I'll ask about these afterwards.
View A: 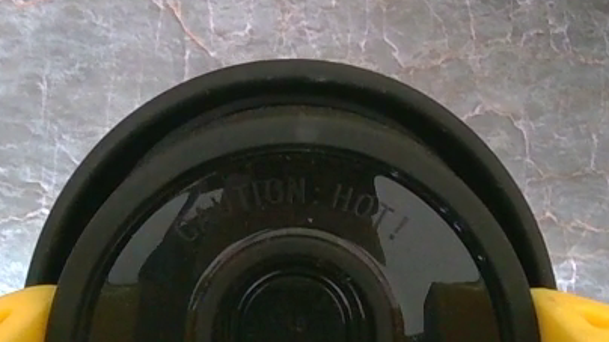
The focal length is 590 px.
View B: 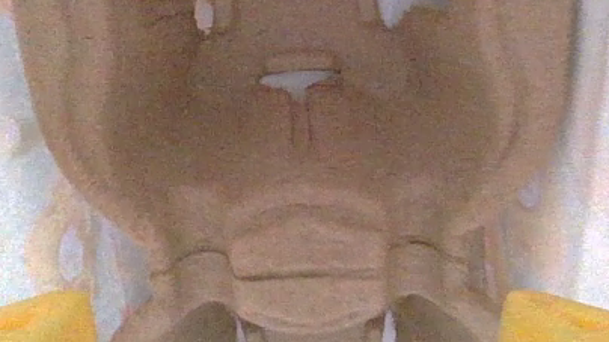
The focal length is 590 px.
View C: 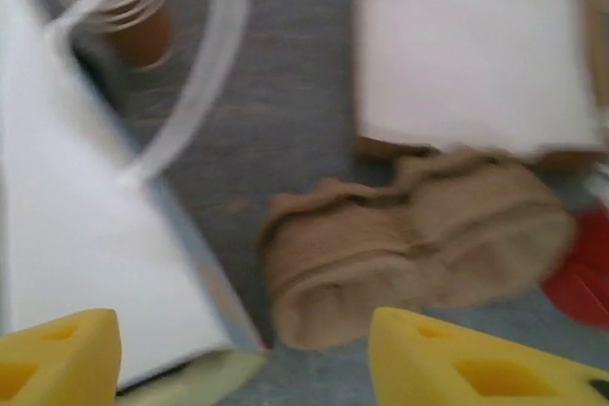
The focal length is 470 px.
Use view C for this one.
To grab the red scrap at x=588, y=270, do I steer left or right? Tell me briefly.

Right, I think.

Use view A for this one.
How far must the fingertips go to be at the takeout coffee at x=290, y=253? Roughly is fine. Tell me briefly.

Around 2 centimetres, I'd say.

